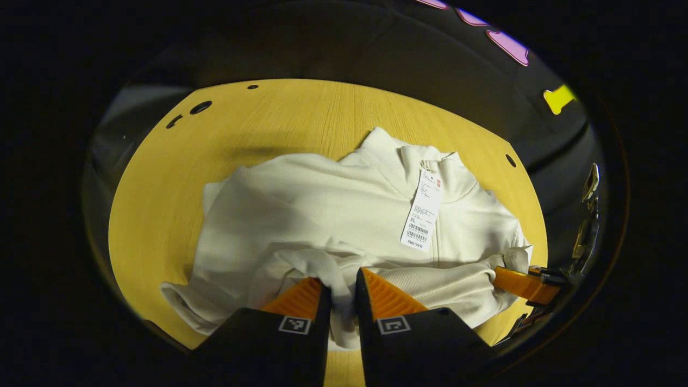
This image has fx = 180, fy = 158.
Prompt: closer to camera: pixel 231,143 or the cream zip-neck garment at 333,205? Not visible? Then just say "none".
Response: the cream zip-neck garment at 333,205

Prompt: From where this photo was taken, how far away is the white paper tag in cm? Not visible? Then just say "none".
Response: 18.9cm

